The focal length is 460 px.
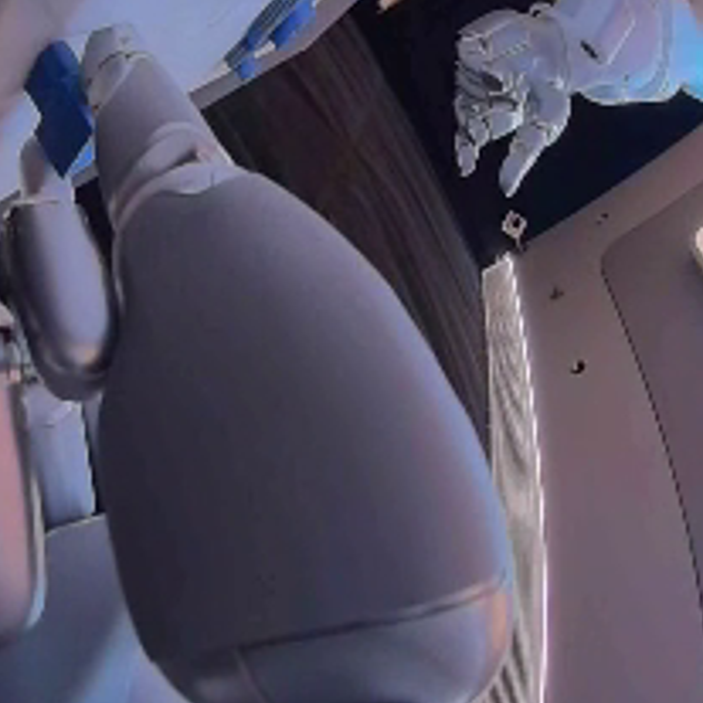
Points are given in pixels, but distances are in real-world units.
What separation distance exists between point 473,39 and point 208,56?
27.0 centimetres

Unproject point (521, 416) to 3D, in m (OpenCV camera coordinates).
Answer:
(0.822, 0.259, 2.247)

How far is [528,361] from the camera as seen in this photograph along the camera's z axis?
8.130ft

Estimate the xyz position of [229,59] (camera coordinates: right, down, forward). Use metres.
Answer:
(-0.077, -0.162, 0.282)

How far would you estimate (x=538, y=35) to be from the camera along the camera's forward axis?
1.302 ft

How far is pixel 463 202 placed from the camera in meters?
2.857

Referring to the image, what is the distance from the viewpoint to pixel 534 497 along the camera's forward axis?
1945mm

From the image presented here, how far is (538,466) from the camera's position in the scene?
2044 millimetres

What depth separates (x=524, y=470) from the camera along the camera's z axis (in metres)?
2.054

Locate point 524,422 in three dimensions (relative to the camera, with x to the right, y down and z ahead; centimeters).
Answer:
(82.7, 28.1, 221.1)

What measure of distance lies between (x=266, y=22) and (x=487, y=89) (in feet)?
0.670

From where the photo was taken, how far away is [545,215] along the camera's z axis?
2947 millimetres

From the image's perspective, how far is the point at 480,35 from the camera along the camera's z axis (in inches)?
15.31

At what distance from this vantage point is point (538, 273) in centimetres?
284.7
